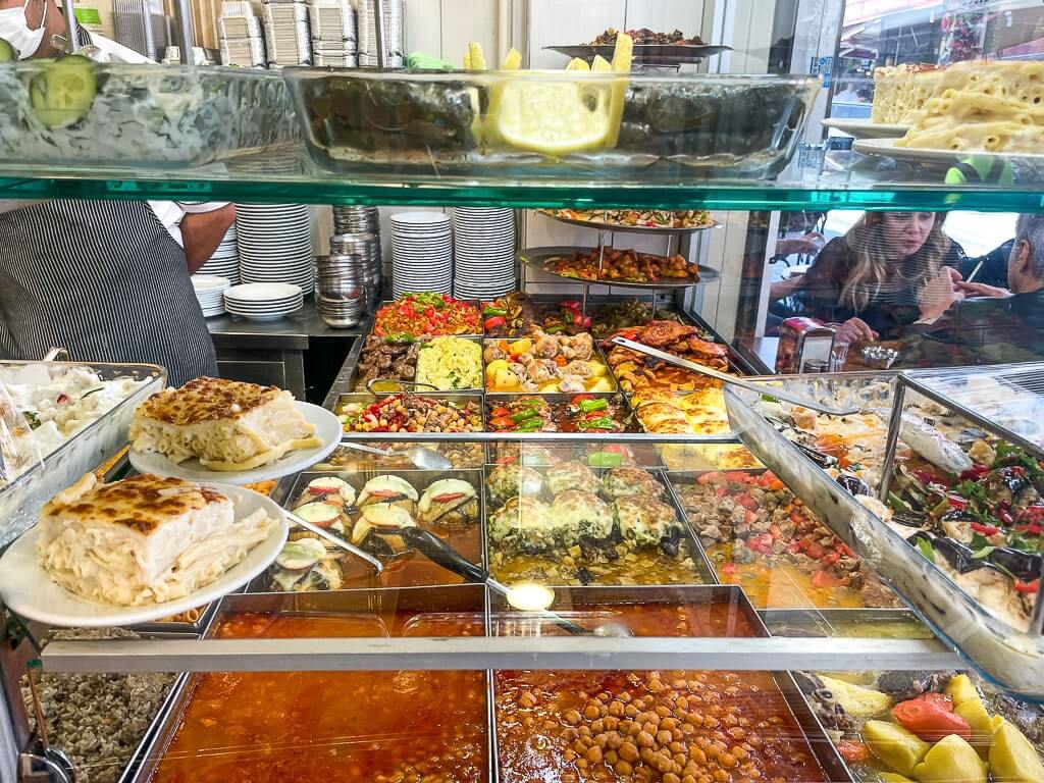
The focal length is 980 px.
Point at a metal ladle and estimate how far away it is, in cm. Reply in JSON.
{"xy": [733, 379], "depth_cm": 103.8}
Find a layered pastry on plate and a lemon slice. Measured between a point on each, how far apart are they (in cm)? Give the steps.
Layered pastry on plate: at (143, 537), depth ≈ 68.9 cm
Lemon slice: at (553, 116), depth ≈ 65.4 cm
Gap across the image ≈ 40.6 cm
Depth gap = 68.9 - 65.4 = 3.5 cm
Straight-line distance = sqrt(gap across the image^2 + depth gap^2) = sqrt(40.6^2 + 3.5^2) = 40.8 cm
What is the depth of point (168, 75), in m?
0.638
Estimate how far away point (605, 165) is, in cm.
68.0
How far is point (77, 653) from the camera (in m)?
0.721
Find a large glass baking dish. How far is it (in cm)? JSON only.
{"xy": [581, 135], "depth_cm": 66.1}
